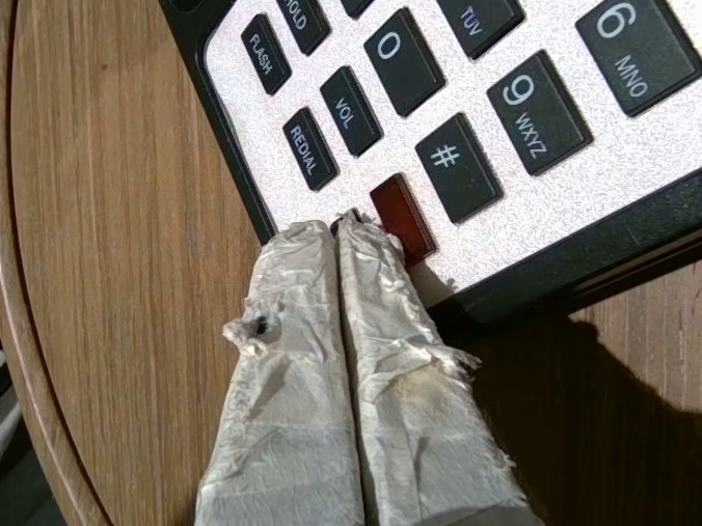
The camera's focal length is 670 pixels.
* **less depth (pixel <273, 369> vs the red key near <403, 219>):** pixel <273, 369>
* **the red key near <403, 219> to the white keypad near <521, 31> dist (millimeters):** 35
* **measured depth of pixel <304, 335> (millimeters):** 93
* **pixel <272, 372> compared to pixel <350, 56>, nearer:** pixel <272, 372>
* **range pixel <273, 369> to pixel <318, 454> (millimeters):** 14
